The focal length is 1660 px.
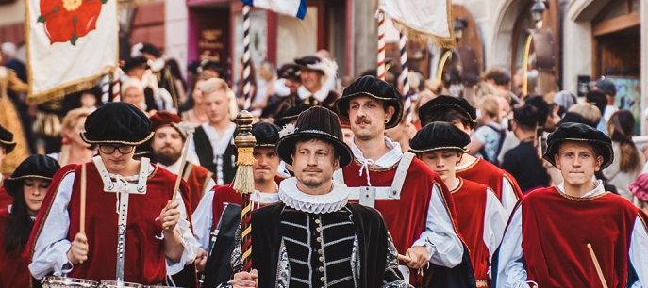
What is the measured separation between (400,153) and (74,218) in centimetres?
162

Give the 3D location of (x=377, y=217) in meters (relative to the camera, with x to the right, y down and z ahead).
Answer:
(0.22, 0.30, 6.86)

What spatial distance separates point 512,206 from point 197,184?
82.3 inches

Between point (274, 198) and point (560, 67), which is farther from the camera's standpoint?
point (560, 67)

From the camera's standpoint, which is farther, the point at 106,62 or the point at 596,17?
the point at 596,17

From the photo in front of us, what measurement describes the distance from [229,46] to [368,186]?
894 inches

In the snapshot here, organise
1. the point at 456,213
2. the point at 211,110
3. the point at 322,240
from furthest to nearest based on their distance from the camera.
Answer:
the point at 211,110 > the point at 456,213 > the point at 322,240

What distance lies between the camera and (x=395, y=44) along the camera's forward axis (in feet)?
82.8

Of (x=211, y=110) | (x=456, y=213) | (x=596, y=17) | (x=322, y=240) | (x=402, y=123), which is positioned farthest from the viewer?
(x=596, y=17)

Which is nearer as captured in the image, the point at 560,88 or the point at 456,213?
the point at 456,213

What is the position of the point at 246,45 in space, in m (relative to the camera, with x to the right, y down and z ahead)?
(-0.53, -0.67, 11.33)

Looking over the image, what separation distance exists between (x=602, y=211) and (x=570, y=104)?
312 inches

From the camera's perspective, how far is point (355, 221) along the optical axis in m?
6.81

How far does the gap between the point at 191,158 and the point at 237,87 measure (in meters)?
16.3

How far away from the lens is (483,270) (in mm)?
9219

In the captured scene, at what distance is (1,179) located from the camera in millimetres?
9947

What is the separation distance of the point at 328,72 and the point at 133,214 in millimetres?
6220

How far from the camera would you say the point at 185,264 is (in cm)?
828

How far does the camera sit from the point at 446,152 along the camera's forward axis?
9.18 meters

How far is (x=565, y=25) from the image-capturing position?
2172 cm

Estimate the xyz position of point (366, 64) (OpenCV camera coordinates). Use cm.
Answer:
(67, -126, 2634)

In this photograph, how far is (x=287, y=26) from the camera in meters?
28.3

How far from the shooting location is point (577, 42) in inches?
846
